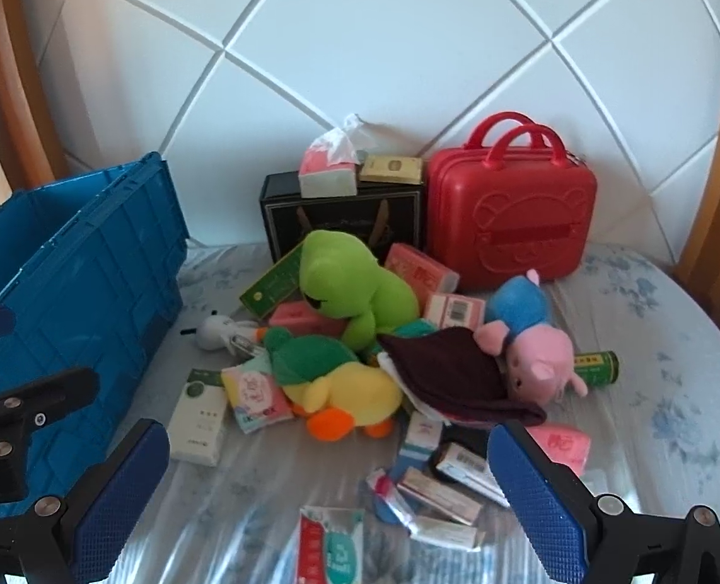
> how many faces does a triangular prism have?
five
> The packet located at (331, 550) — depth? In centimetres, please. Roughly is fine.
37
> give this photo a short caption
plush toys and boxes piled on a table
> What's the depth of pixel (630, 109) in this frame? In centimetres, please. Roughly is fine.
61
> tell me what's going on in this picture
a robot gripper faces a table covered with plush toys, small boxes and packets, with a blue crate on the left and a red case at the back.
